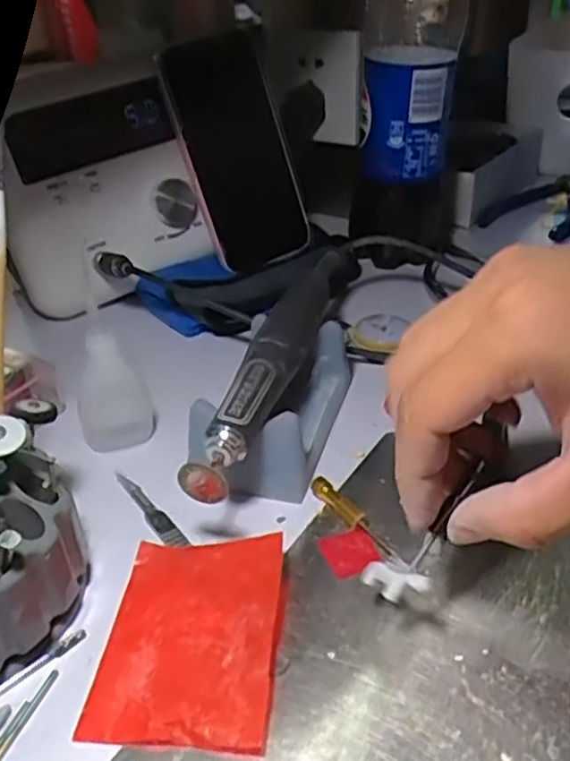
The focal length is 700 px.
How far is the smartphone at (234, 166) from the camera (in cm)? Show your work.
Edge pixels: (200, 38), (273, 262)
Actual size across the line of sight ≈ 16.3 cm
Size in the image = √((273 - 200)² + (262 - 38)²) = 236 px
Distance from the camera = focal length · actual size / size in the image = 700 · 16.3 / 236 = 48.3 cm
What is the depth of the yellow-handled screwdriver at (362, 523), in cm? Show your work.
Edge pixels: (313, 479), (407, 566)
Actual size across the line of sight ≈ 5.7 cm
Size in the image = √((407 - 313)² + (566 - 479)²) = 128 px
Distance from the camera = focal length · actual size / size in the image = 700 · 5.7 / 128 = 31.2 cm
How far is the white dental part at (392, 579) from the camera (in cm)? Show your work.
Edge pixels: (370, 563), (425, 593)
Actual size across the line of sight ≈ 2.3 cm
Size in the image = √((425 - 370)² + (593 - 563)²) = 63 px
Distance from the camera = focal length · actual size / size in the image = 700 · 2.3 / 63 = 25.6 cm
